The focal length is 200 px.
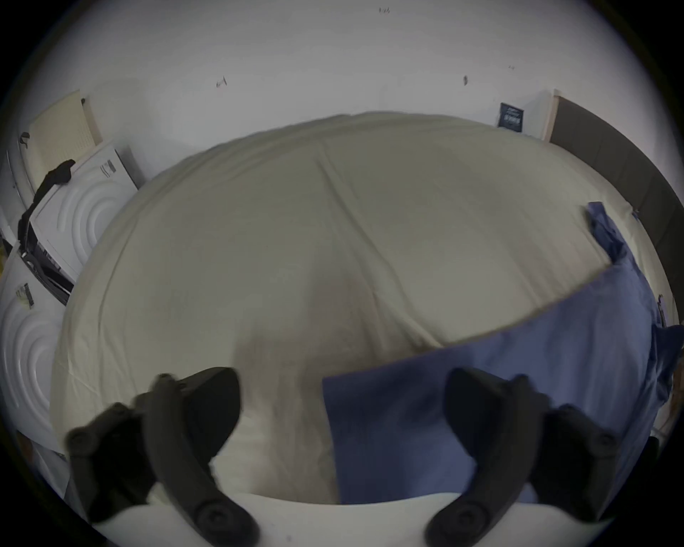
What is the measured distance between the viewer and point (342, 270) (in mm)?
160

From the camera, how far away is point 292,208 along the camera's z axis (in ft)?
0.72

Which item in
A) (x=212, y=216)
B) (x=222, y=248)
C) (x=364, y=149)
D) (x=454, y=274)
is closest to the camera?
(x=454, y=274)

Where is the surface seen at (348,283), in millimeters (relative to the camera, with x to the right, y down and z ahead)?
(5, 7, 152)

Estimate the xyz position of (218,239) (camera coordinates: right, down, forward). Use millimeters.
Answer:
(-143, -40, 205)

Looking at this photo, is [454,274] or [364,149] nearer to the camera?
[454,274]

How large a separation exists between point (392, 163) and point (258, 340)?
285 mm

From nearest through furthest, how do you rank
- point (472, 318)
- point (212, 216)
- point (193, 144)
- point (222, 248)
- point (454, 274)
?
point (472, 318), point (454, 274), point (222, 248), point (212, 216), point (193, 144)

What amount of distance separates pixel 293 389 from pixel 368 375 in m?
0.05

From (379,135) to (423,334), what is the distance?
0.41m

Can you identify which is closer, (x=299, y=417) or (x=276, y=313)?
(x=299, y=417)

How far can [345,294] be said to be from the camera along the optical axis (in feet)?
0.48

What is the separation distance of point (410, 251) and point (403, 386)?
106 mm

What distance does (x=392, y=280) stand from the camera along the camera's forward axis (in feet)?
0.49

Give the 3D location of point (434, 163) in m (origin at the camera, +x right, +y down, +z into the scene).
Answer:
(0.142, -0.172, 0.262)

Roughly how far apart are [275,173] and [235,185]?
2.89 inches

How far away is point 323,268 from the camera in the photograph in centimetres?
16.3

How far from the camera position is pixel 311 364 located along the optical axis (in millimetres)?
120

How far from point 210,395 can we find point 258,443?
6.4 cm

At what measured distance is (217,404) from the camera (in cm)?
6.2

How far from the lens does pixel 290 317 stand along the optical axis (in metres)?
0.14

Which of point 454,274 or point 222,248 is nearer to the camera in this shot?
point 454,274

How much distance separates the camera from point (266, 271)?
0.552 feet
